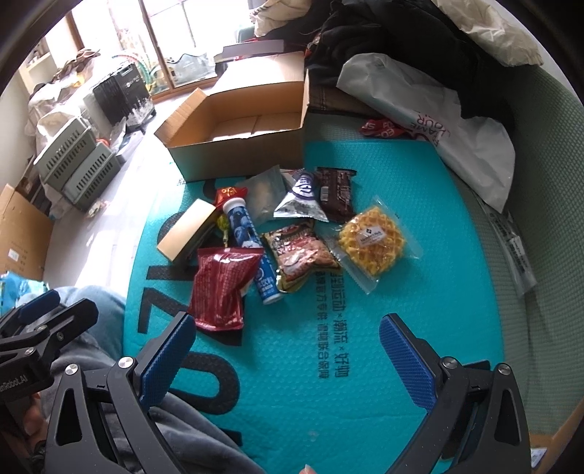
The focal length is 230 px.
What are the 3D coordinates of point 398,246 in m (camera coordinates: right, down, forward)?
(0.140, -0.003, 0.262)

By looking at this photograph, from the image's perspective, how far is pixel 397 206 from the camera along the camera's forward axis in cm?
31.9

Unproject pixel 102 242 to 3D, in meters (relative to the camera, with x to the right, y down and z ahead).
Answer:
(-0.997, -0.036, 0.907)

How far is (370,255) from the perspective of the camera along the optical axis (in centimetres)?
26.0

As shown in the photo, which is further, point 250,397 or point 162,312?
point 162,312

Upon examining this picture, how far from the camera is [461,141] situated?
31.7 cm

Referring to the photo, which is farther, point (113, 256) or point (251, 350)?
point (113, 256)

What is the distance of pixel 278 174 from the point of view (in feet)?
1.080

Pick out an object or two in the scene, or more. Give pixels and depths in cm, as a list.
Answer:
- small tan box (186, 232): 29.3 cm
- purple-white pouch (303, 199): 27.9 cm
- brown nut packet (303, 253): 25.8 cm
- dark brown bar (338, 195): 31.0 cm
- yellow waffle pack (372, 244): 26.1 cm
- white shopping bag (438, 120): 33.9 cm

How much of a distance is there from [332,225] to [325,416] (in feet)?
0.784

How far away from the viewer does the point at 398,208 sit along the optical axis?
31.6 centimetres

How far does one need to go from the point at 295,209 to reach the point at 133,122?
189.3 cm

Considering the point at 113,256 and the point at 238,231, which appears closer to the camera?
the point at 238,231

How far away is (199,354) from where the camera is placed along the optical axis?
9.63 inches

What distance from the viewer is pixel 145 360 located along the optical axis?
66 millimetres

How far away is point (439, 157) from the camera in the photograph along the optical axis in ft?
1.167

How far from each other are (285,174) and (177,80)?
2724 mm

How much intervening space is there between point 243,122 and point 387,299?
0.484 metres
